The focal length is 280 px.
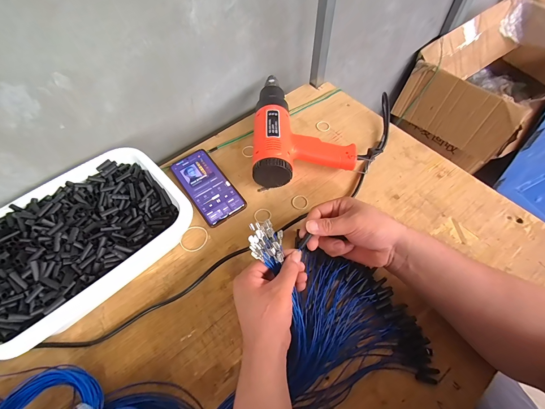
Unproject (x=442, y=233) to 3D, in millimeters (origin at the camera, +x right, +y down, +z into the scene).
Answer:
(284, 49, 464)

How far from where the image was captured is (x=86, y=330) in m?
0.40

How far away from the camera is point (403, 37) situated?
1041 mm

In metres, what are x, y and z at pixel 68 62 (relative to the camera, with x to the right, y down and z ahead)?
(-0.298, -0.208, 0.407)

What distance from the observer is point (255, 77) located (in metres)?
0.67

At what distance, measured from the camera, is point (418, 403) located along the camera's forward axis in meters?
0.35

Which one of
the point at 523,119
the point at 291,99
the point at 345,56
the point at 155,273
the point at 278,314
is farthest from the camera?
the point at 523,119

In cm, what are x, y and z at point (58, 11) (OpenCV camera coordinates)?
(-28.2, -25.5, 36.5)

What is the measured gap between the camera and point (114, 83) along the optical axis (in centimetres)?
46.0

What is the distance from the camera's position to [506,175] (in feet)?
4.05

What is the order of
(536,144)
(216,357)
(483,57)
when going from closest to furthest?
(216,357), (536,144), (483,57)

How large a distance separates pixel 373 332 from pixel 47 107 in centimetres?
58.5

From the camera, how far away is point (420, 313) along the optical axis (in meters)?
0.40

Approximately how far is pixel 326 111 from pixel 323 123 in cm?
4.3

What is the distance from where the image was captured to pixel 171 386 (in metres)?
0.36

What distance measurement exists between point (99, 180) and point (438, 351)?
0.56 meters

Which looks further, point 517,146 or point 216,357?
point 517,146

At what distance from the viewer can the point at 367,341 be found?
38.0 cm

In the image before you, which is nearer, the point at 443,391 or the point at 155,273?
the point at 443,391

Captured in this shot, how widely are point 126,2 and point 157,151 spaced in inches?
10.44

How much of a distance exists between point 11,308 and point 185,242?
223 mm

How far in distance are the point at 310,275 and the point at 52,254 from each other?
35.9 centimetres

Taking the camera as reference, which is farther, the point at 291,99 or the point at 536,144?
the point at 536,144
